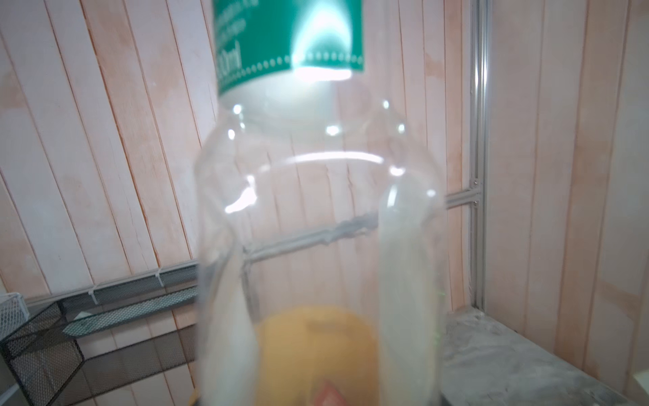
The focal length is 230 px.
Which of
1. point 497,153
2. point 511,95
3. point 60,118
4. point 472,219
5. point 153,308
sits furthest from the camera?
point 472,219

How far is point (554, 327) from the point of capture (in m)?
0.623

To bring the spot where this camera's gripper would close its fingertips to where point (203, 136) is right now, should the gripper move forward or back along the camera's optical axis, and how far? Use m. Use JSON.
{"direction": "forward", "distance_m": 0.408}

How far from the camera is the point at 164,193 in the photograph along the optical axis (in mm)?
491

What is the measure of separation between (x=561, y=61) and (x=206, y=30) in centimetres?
78.2

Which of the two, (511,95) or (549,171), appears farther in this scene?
(511,95)

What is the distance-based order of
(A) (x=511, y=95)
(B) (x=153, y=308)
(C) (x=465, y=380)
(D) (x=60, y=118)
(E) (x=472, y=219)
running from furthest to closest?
1. (E) (x=472, y=219)
2. (A) (x=511, y=95)
3. (C) (x=465, y=380)
4. (D) (x=60, y=118)
5. (B) (x=153, y=308)

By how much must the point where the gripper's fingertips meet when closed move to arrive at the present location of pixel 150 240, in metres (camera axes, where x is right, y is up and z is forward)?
(-0.362, -0.011, 0.399)

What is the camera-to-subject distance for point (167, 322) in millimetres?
526

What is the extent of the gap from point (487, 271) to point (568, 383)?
30.8 cm

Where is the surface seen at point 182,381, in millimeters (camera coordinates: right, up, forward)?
(-328, -388, 550)

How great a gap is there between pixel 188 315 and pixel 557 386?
2.818 feet

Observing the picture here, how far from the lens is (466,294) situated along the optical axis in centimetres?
81.1

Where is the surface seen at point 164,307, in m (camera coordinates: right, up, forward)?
(-0.262, -0.157, 0.389)

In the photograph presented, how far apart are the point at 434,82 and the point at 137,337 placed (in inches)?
37.80

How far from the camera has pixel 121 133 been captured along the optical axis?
0.451 meters

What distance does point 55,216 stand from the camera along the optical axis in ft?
1.421

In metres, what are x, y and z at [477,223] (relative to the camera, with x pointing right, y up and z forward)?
(0.524, -0.044, 0.745)

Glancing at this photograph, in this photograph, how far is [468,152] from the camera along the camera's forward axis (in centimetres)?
71.5

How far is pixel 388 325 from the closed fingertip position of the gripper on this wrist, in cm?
12.4

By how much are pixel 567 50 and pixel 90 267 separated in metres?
1.101

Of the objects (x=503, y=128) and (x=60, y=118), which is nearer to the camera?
(x=60, y=118)

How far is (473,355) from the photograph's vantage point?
61.3 centimetres

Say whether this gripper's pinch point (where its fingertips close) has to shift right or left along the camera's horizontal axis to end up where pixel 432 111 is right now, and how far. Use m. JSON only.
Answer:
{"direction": "right", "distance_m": 0.331}

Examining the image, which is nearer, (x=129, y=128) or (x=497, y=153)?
(x=129, y=128)

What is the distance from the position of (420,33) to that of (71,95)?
78.9 cm

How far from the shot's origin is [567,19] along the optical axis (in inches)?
19.29
